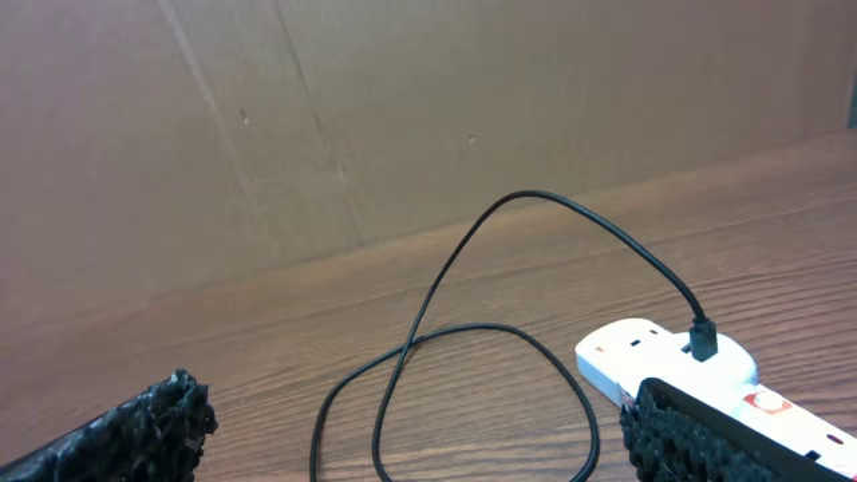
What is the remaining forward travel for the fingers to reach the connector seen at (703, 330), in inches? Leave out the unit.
4.6

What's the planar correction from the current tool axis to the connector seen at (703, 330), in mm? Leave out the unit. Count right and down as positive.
+146, +67

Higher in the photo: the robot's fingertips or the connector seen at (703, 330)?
the connector seen at (703, 330)

